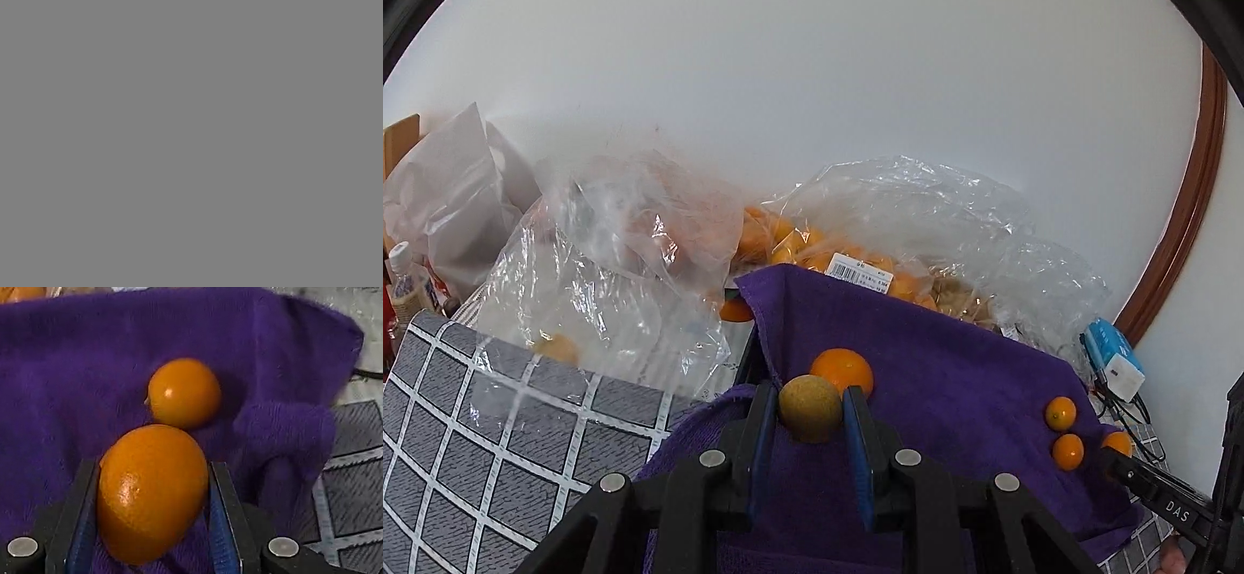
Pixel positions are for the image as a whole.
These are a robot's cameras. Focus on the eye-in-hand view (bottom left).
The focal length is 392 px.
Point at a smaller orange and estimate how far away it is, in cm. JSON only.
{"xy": [184, 394], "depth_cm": 17.5}
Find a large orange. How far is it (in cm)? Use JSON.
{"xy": [151, 493], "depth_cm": 9.6}
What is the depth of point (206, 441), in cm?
17.9
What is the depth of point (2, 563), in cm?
6.8
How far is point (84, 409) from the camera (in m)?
0.211
